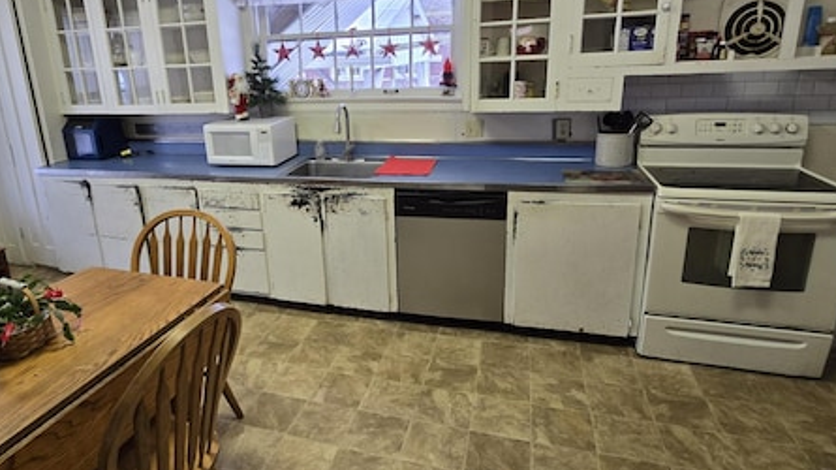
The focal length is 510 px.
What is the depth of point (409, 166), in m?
3.020
